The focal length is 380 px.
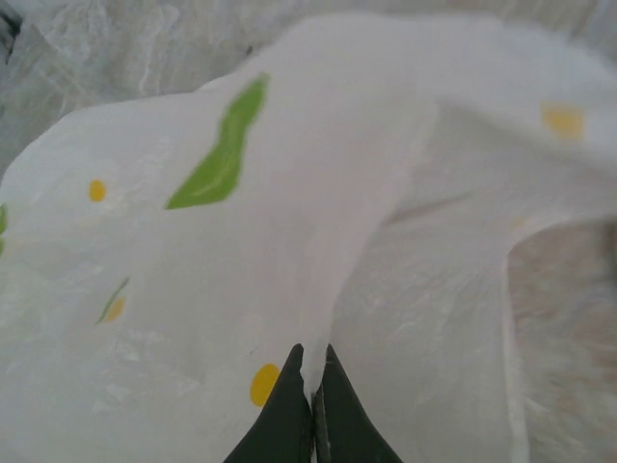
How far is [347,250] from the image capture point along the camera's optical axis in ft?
0.853

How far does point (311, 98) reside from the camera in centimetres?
30.2

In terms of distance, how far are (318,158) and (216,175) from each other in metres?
0.079

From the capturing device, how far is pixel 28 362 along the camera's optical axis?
242mm

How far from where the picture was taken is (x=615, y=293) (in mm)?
212

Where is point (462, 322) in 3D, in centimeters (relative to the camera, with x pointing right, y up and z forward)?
(9.2, -5.3, 22.3)

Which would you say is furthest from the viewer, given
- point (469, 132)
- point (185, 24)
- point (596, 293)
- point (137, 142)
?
point (185, 24)

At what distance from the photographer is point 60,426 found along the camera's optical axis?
223 millimetres

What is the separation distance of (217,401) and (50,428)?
0.098m

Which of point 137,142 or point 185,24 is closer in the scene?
point 137,142

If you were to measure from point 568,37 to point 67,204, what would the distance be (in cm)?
39.2

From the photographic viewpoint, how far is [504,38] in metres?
0.288

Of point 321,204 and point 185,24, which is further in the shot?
point 185,24

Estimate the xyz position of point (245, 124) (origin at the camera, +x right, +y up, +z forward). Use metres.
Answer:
(-0.049, 0.086, 0.299)

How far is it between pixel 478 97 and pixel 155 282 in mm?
269

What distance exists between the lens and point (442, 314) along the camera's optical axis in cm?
22.8

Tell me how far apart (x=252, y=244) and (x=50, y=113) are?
24.7 centimetres

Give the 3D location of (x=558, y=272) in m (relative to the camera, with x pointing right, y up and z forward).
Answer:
(0.149, -0.023, 0.221)

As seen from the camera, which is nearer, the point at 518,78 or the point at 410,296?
the point at 410,296

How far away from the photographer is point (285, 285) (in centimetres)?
25.7

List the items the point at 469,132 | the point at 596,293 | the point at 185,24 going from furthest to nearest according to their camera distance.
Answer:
the point at 185,24, the point at 469,132, the point at 596,293

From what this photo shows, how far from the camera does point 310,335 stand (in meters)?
0.245

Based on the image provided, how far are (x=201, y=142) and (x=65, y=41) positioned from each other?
0.222 m
